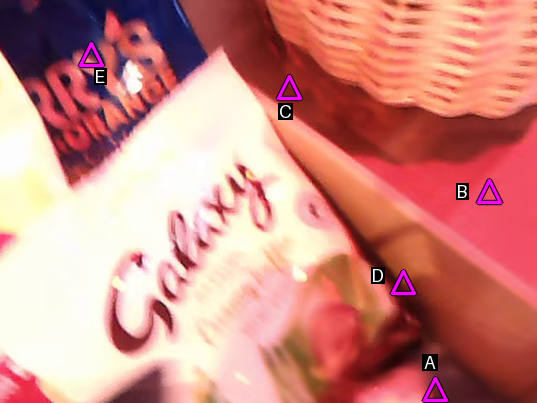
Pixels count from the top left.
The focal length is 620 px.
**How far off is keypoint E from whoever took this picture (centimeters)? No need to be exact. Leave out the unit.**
20

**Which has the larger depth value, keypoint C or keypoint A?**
keypoint C

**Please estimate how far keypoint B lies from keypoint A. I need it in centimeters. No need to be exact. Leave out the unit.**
19

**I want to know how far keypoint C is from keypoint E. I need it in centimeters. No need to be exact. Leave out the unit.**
13

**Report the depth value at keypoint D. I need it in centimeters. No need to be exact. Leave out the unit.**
23

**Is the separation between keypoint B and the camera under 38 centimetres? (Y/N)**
Y.

